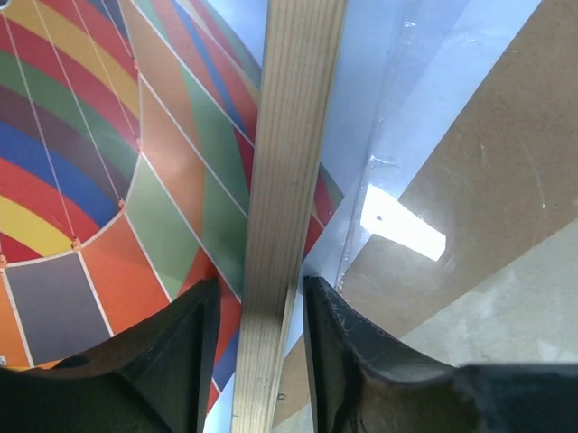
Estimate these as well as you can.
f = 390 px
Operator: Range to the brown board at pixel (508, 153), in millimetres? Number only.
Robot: 126
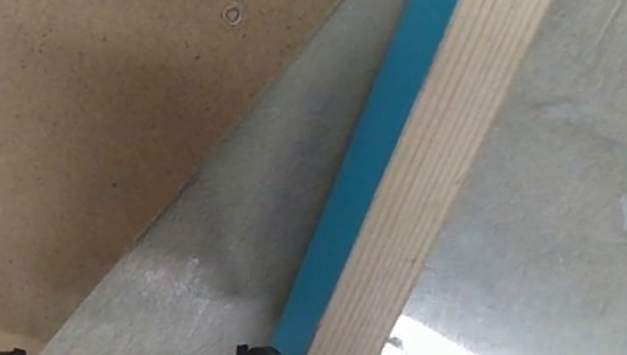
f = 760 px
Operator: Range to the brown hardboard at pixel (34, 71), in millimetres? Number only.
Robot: 133
